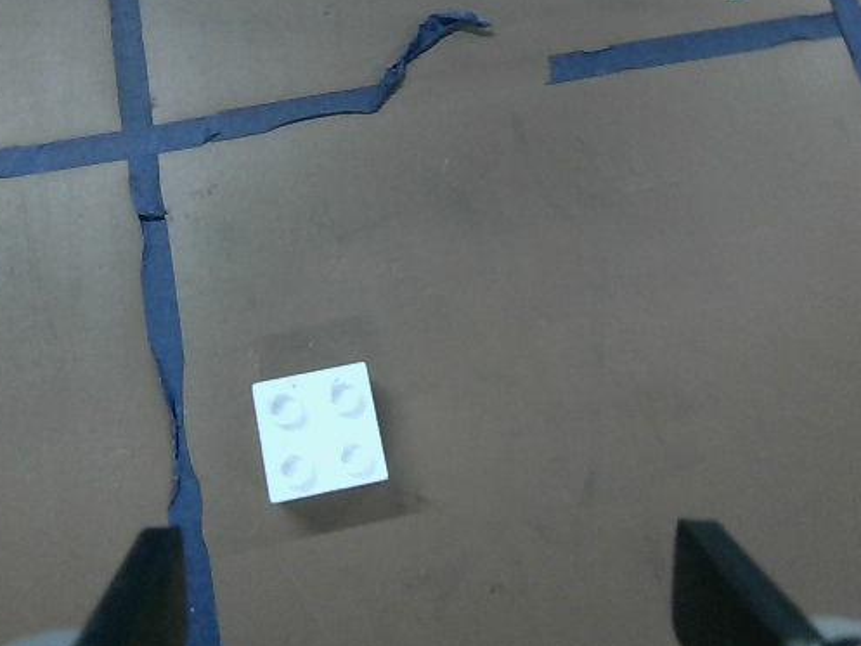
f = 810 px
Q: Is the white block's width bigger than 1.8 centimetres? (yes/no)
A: Yes.
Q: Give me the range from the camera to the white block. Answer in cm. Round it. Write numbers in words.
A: Twenty-one centimetres.
